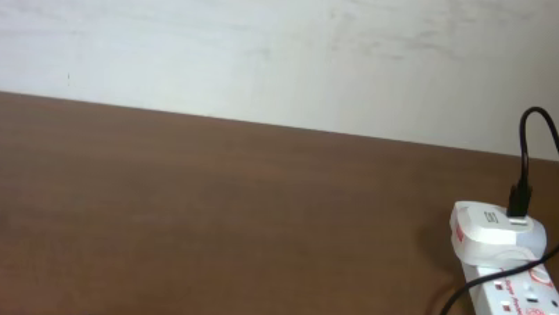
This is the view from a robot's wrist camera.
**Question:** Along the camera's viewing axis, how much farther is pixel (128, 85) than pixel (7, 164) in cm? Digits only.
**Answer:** 14.5

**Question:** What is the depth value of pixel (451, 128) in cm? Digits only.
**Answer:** 59.7

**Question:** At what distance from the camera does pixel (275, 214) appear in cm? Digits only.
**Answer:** 43.6

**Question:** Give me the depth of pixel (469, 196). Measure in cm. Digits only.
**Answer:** 49.2

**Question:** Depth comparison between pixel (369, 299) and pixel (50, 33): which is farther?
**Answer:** pixel (50, 33)

